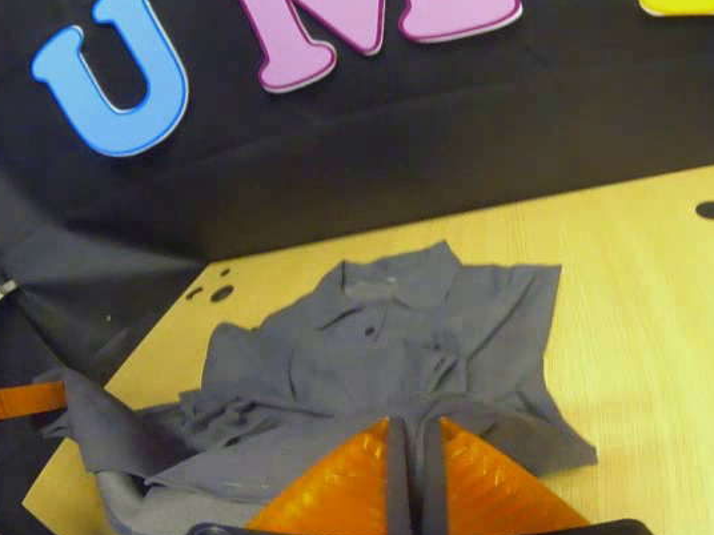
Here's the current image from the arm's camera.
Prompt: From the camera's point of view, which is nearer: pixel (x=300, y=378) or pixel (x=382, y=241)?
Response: pixel (x=300, y=378)

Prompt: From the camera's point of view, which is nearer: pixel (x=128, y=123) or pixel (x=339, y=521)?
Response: pixel (x=339, y=521)

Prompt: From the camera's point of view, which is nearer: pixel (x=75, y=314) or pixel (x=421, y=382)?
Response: pixel (x=421, y=382)

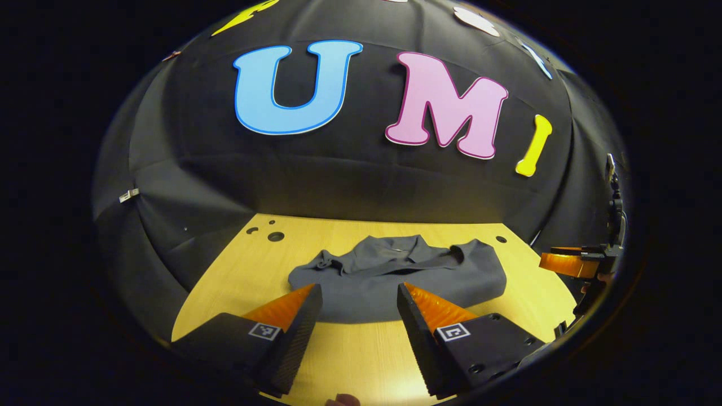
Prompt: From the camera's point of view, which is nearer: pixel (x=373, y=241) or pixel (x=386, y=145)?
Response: pixel (x=386, y=145)

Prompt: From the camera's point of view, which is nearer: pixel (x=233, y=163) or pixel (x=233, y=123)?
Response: pixel (x=233, y=123)

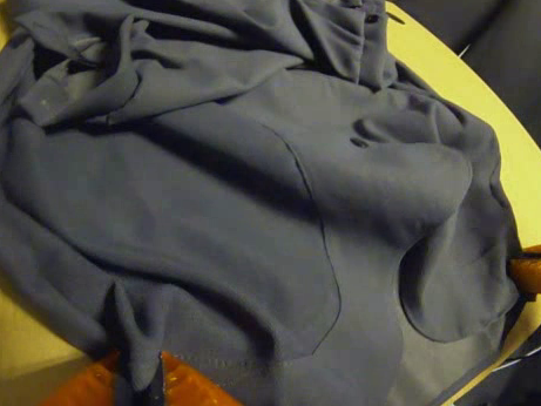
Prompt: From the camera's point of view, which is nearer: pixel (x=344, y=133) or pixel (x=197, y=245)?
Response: pixel (x=197, y=245)

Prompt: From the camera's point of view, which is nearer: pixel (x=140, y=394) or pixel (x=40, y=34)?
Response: pixel (x=140, y=394)

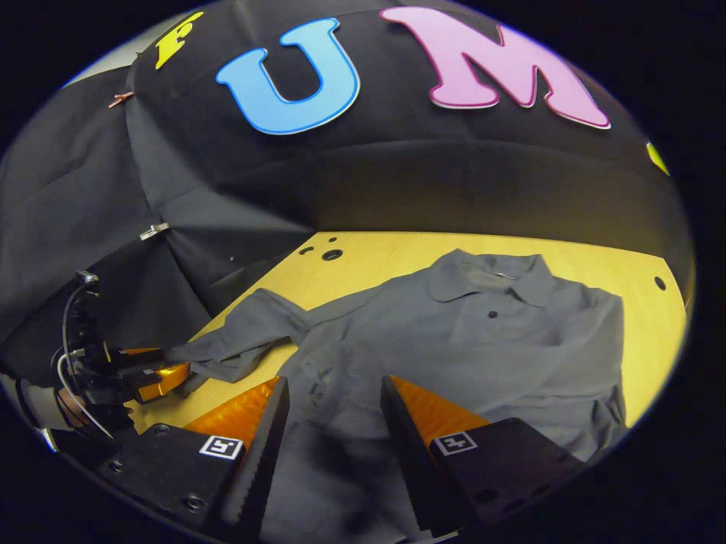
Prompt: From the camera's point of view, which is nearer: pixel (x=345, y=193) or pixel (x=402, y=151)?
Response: pixel (x=402, y=151)

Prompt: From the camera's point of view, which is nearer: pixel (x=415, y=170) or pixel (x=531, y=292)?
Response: pixel (x=531, y=292)

